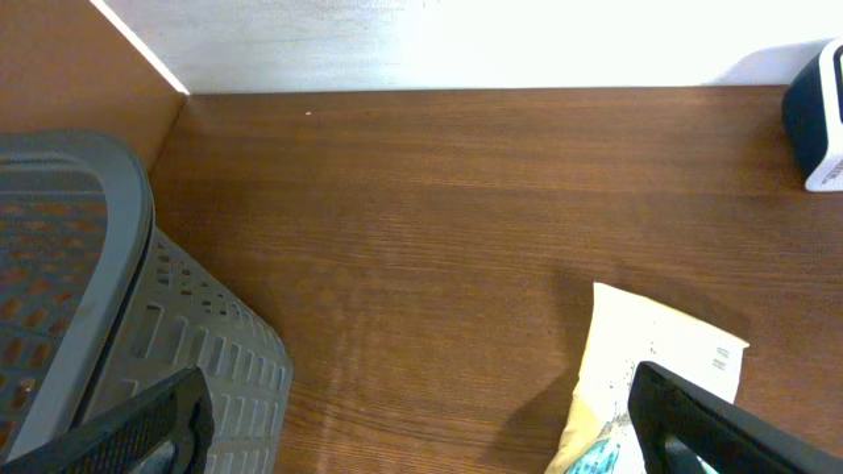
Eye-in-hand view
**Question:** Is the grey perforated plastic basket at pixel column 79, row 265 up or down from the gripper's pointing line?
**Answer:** down

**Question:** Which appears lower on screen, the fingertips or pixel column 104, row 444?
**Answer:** pixel column 104, row 444

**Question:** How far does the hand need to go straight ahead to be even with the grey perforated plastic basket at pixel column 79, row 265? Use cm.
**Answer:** 23.2 cm

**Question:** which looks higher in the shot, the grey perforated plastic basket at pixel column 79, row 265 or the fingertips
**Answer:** the grey perforated plastic basket at pixel column 79, row 265

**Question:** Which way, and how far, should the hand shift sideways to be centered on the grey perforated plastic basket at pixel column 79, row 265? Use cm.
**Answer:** 28.4 cm to the left

